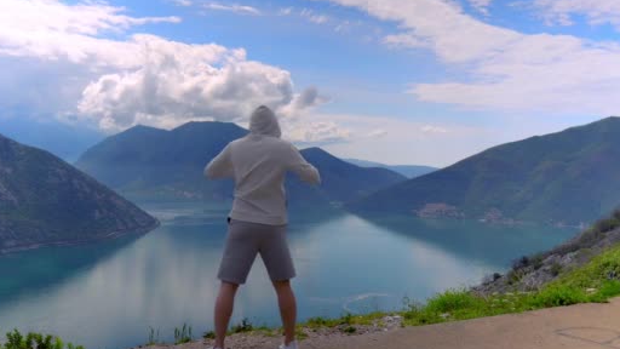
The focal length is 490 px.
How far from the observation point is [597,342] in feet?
14.6

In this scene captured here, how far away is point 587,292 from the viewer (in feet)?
21.5

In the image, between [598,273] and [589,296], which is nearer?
[589,296]

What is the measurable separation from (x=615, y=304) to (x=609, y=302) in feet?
0.37

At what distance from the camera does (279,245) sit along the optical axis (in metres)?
3.86

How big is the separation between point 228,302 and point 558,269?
2488cm

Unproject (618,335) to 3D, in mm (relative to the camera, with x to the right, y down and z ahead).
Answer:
(2820, 1472, 4651)

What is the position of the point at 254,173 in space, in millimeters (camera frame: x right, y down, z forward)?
(-435, -4, 3867)

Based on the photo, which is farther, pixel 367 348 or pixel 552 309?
pixel 552 309

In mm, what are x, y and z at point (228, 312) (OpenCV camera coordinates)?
(-636, 1066, 3811)

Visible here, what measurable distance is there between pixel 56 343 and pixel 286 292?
8.50 ft

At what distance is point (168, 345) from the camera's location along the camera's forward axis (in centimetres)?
516

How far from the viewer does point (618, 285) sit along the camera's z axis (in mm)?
6434

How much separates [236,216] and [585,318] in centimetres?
384

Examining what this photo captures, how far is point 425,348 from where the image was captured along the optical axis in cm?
426

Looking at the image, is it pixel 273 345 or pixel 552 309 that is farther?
pixel 552 309

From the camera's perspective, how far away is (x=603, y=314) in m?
5.31

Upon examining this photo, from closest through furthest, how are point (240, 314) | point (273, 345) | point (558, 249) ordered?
point (273, 345) < point (558, 249) < point (240, 314)

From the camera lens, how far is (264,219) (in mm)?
3794

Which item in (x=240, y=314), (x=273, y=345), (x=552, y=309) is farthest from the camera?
(x=240, y=314)

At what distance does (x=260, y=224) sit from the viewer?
3.79m

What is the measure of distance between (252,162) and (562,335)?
328 cm

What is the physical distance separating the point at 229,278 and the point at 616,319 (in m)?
4.01
